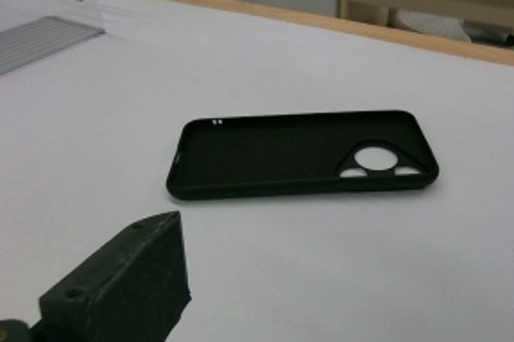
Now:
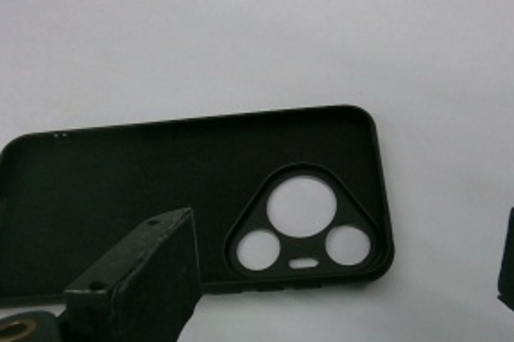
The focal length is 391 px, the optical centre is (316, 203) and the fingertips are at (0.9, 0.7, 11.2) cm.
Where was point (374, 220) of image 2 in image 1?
[423, 162]
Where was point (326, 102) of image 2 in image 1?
[386, 108]
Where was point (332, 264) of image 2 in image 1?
[399, 175]
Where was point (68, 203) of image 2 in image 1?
[227, 153]
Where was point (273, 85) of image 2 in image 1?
[347, 106]
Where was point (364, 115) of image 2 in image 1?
[409, 115]
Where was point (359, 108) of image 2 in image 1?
[406, 111]
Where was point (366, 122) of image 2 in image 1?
[411, 118]
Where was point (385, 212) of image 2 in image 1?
[431, 155]
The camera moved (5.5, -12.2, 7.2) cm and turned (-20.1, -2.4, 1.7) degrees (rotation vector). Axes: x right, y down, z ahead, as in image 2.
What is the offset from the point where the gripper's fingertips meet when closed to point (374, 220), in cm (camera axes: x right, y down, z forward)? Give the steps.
Match in image 1: (423, 162)
Lens distortion: small
Corrected for the turn = (423, 162) rotated by (20.1, 2.4, -1.7) degrees = (450, 6)
Shift in y = 6 - 220 = -214 px
Pixels from centre = 6 - 203 = -197 px
Depth = (focal length × move down - pixels from centre × move ahead) / shift = (391 × (-12.2) - (-197) × 7.2) / (-214) = (-4770.2 - (-1418.4)) / (-214) = -3351.8 / (-214) = 15.7 cm
Right of the camera = (x - centre x) × depth / focal length = (374 - 316) × 15.7 / 391 = 2.3 cm
Down from the camera = (y - centre y) × depth / focal length = (220 - 203) × 15.7 / 391 = 0.7 cm
Offset = (right, down, depth) - fingertips = (2.3, 0.7, 15.7) - (0.9, 0.7, 11.2) = (1.4, 0.0, 4.5) cm
Would closing now pinch that exact spot? no
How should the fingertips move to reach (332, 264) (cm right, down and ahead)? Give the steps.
Match in image 1: (399, 175)
Lens distortion: small
Corrected for the turn = (399, 175) rotated by (20.1, 2.4, -1.7) degrees = (422, 23)
Shift in y = 23 - 264 = -241 px
Pixels from centre = 23 - 203 = -180 px
Depth = (focal length × move down - pixels from centre × move ahead) / shift = (391 × (-12.2) - (-180) × 7.2) / (-241) = (-4770.2 - (-1296)) / (-241) = -3474.2 / (-241) = 14.4 cm
Right of the camera = (x - centre x) × depth / focal length = (332 - 316) × 14.4 / 391 = 0.6 cm
Down from the camera = (y - centre y) × depth / focal length = (264 - 203) × 14.4 / 391 = 2.2 cm
Offset = (right, down, depth) - fingertips = (0.6, 2.2, 14.4) - (0.9, 0.7, 11.2) = (-0.3, 1.5, 3.2) cm
Would closing now pinch that exact spot? no
